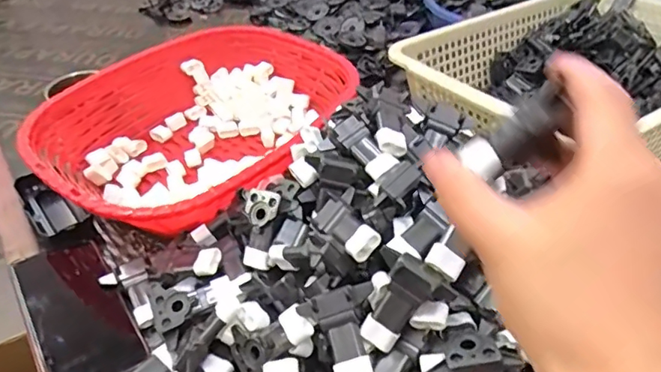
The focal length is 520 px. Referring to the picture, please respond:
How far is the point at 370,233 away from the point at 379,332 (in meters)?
0.07

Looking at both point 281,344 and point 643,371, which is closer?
point 643,371

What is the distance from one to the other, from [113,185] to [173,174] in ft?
0.21

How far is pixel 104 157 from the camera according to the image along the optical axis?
58.5 cm

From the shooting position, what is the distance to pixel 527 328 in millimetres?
201

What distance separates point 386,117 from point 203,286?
0.21m

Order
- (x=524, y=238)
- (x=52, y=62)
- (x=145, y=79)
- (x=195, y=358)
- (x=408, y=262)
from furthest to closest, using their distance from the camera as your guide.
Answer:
(x=52, y=62) → (x=145, y=79) → (x=195, y=358) → (x=408, y=262) → (x=524, y=238)

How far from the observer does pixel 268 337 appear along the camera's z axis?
38.4 centimetres

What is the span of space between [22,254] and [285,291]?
0.28 m

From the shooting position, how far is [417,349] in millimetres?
363

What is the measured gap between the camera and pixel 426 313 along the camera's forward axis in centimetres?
36.0

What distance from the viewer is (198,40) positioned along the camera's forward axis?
2.211ft

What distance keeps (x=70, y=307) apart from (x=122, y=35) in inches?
22.94

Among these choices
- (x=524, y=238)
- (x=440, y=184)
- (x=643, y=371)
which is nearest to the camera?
(x=643, y=371)

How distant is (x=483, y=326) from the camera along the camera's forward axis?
0.37m

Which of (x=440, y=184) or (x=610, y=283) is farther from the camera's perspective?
(x=440, y=184)

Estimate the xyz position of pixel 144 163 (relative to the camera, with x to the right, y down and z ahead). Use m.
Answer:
(-0.214, -0.026, 0.595)

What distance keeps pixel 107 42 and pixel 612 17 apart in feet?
2.55

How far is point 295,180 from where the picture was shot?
460 millimetres

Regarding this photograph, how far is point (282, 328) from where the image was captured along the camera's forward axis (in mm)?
380

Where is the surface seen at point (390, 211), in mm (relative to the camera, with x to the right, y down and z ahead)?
(46, 20, 402)

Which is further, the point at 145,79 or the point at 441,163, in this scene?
the point at 145,79

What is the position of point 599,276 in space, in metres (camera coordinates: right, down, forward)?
(0.098, 0.033, 0.188)
